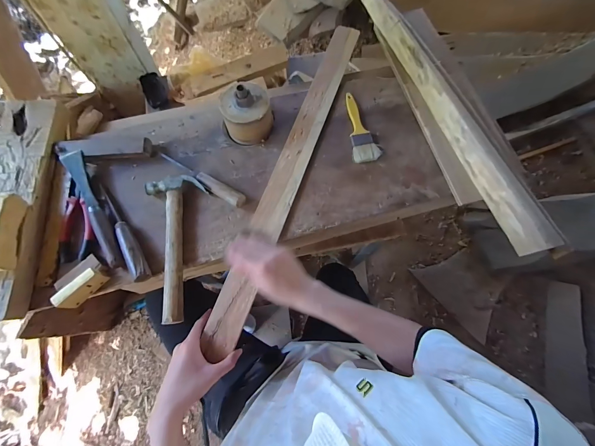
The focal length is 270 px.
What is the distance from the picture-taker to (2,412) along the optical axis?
5.532ft

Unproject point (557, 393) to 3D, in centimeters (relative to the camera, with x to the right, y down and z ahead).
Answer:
(95.9, 62.8, 101.2)

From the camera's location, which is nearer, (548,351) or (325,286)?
(325,286)

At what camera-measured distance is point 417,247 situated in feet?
4.250

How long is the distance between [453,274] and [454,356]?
94.6 cm

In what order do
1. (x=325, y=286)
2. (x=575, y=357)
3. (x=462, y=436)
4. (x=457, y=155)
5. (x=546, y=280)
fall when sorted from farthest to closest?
(x=546, y=280), (x=575, y=357), (x=457, y=155), (x=325, y=286), (x=462, y=436)

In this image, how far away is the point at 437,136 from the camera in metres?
0.586

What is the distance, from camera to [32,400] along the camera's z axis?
57.54 inches

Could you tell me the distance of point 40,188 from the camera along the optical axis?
54.7cm

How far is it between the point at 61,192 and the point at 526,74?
6.615 ft

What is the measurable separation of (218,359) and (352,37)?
0.775m

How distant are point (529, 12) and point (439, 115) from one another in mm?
1690

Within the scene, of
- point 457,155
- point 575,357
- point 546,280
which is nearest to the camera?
point 457,155

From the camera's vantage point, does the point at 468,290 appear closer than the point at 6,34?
No

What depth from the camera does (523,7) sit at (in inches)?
61.06

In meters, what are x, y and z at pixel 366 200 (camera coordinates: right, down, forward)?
(0.140, -0.046, 0.559)

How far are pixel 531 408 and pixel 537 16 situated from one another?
2.193 metres

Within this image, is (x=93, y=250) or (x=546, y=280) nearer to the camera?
(x=93, y=250)

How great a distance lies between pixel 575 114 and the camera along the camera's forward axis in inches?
55.37

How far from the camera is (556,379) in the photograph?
1.035 metres

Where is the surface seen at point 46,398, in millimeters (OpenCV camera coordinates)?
(-1242, 867, 1357)

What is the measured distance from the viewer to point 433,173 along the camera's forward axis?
58.1 cm

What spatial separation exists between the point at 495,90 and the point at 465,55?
26.0 centimetres
